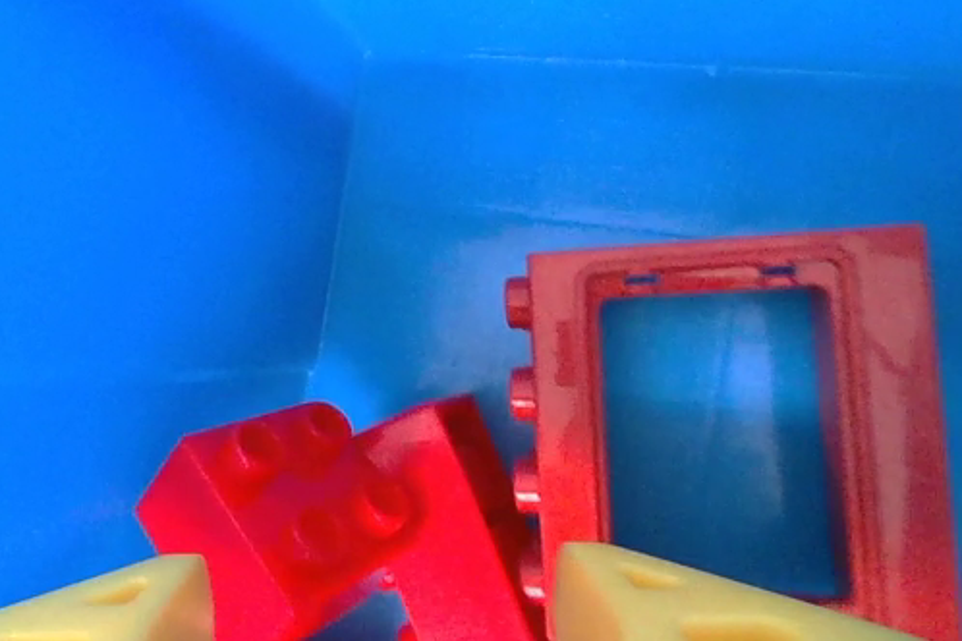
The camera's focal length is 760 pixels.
1. Are my finger tips less than 4 cm off from the red brick at (x=275, y=510)?
yes
